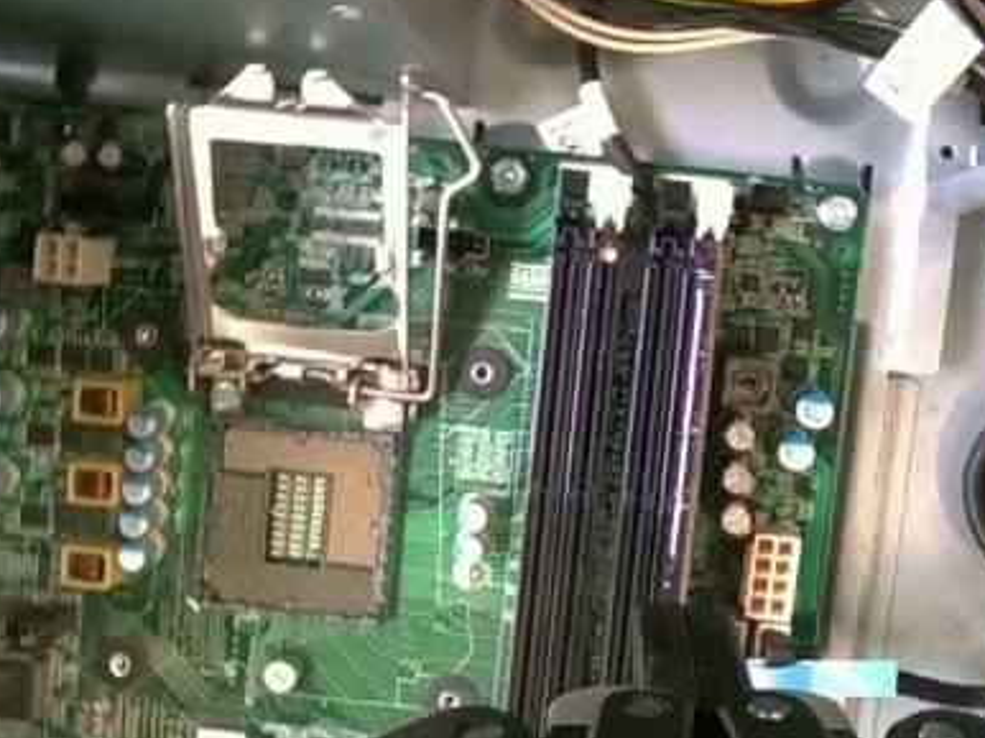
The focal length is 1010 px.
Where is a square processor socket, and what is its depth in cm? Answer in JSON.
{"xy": [310, 506], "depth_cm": 22.4}
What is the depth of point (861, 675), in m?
0.21
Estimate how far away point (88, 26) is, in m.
0.18
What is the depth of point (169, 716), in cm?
22.7
